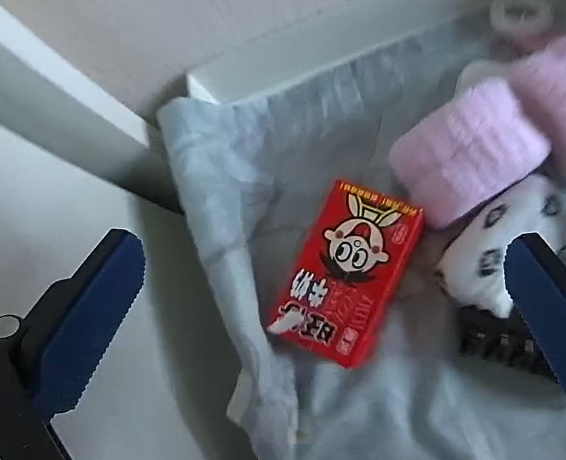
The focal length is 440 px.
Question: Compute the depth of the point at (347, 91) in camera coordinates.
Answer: approximately 26.0 cm

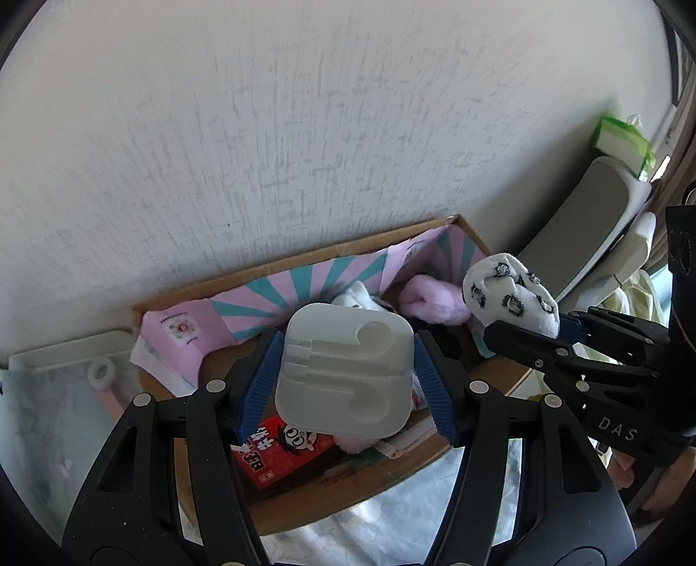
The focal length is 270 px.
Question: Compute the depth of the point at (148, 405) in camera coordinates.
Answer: approximately 6.2 cm

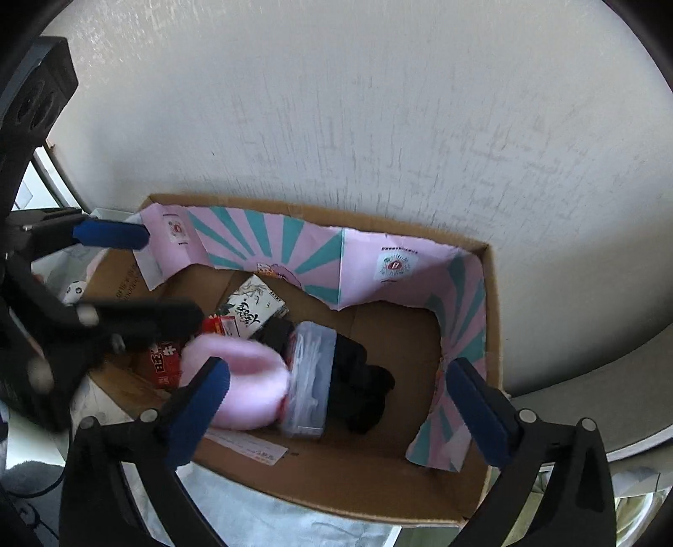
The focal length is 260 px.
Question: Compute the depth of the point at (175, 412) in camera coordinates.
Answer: approximately 6.3 cm

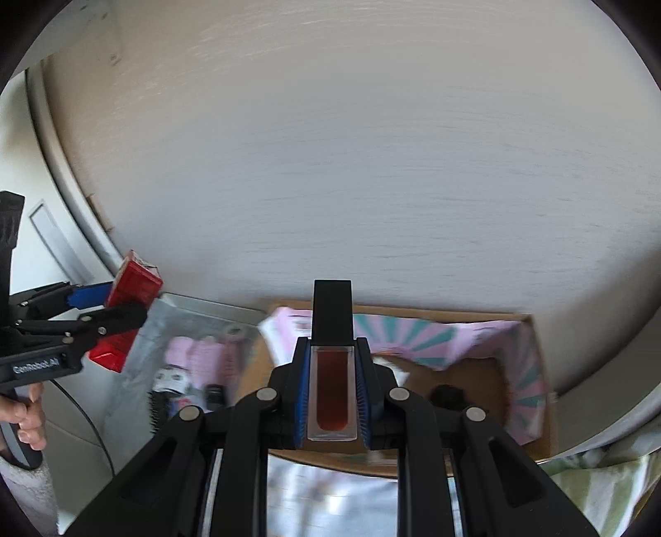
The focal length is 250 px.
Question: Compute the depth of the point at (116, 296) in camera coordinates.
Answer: approximately 13.7 cm

